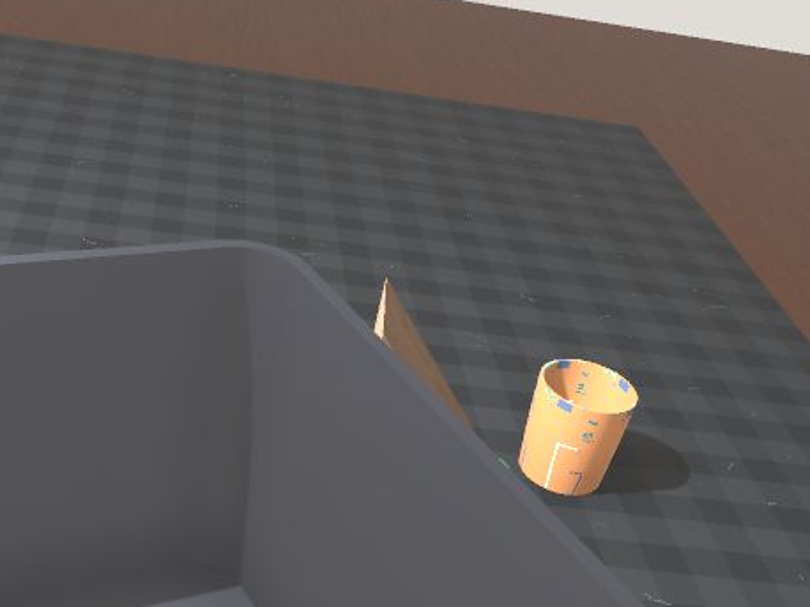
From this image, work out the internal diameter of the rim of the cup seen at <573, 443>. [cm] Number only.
4.7
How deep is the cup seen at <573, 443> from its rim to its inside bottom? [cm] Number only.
5.1
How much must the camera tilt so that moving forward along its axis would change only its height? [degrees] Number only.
63
